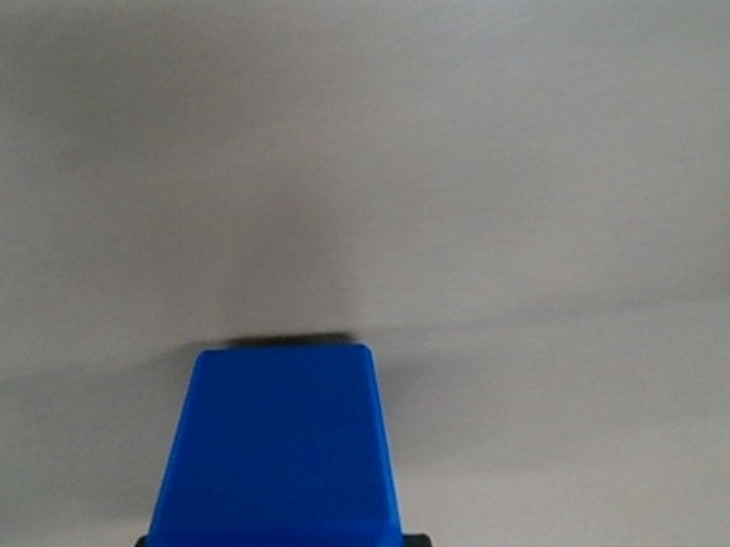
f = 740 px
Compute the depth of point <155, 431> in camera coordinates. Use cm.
20.3 centimeters
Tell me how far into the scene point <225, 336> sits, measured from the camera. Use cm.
19.5 centimeters
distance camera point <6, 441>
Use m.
0.199 meters
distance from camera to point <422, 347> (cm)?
20.3 centimeters
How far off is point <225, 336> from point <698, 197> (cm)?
13.0 centimeters
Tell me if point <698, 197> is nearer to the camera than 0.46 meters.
Yes
